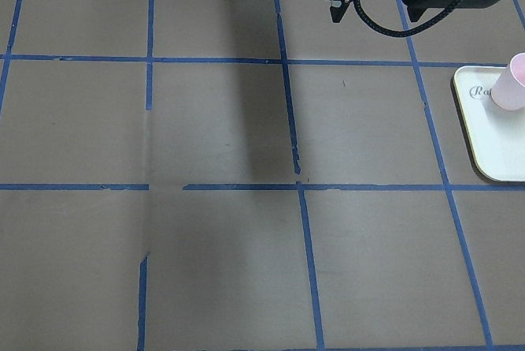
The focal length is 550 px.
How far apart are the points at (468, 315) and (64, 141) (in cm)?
65.4
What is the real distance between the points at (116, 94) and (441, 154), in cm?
54.9
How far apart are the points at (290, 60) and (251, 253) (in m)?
0.358
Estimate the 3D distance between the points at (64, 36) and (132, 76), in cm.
15.0
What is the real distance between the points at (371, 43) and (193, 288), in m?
0.547
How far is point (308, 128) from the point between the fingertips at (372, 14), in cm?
32.5
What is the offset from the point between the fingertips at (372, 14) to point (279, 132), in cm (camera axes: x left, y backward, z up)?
6.0, -28.6, -14.8
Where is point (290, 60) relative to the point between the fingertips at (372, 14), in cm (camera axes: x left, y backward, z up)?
2.9, -35.9, -2.3
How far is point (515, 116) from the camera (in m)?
0.942
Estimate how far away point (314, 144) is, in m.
0.904
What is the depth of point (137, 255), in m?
0.799
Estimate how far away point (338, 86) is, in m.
0.960
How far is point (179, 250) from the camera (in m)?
0.804
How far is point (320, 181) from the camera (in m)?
0.869
